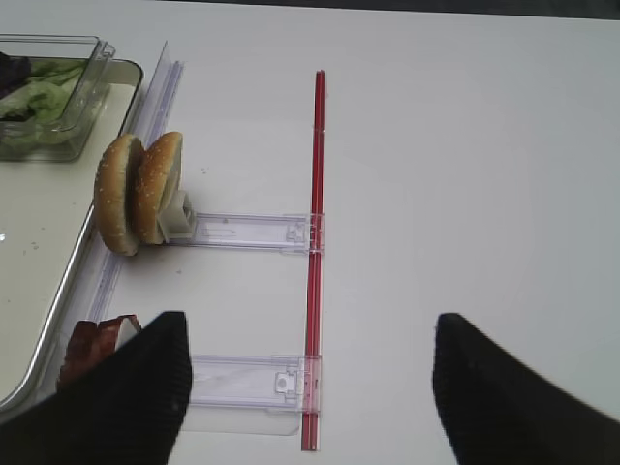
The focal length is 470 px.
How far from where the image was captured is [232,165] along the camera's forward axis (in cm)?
45.3

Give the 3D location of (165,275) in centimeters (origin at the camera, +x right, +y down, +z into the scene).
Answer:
(-11.8, 4.6, 38.0)

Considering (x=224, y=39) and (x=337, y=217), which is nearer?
(x=337, y=217)

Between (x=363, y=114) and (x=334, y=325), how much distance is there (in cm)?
24.1

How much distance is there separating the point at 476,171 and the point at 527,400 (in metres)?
0.404

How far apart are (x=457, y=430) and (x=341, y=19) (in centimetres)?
58.4

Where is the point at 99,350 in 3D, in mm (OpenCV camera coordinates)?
(-125, 78, 280)

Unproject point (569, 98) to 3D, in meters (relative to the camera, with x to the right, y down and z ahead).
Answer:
(0.281, -0.131, 0.523)

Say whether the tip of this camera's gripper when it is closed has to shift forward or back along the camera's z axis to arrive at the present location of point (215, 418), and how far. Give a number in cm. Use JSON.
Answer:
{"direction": "forward", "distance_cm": 19.8}

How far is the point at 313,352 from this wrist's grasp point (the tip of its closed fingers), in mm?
236

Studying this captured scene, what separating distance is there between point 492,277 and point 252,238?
0.201 metres

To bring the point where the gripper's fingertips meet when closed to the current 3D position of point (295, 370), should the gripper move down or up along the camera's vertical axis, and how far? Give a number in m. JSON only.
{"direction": "down", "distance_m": 0.076}

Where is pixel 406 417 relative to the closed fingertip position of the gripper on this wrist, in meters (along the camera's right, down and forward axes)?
(0.064, 0.102, 0.202)

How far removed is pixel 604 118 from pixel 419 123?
7.72 inches

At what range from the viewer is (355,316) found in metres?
0.364

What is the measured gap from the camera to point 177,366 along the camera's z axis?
110mm

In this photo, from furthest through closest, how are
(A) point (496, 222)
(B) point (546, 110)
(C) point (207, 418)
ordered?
(B) point (546, 110) → (A) point (496, 222) → (C) point (207, 418)

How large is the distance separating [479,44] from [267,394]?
0.479 meters

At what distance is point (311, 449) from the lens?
12.14 inches

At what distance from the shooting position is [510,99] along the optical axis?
52.0 centimetres

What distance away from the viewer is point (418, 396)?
1.081 feet

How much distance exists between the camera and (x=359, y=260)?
0.394 metres

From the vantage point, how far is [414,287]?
381 millimetres

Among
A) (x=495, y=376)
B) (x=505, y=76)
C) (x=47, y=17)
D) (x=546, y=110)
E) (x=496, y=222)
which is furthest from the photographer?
(x=47, y=17)

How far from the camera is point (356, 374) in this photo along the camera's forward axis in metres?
0.338

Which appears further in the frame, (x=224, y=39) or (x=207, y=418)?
(x=224, y=39)
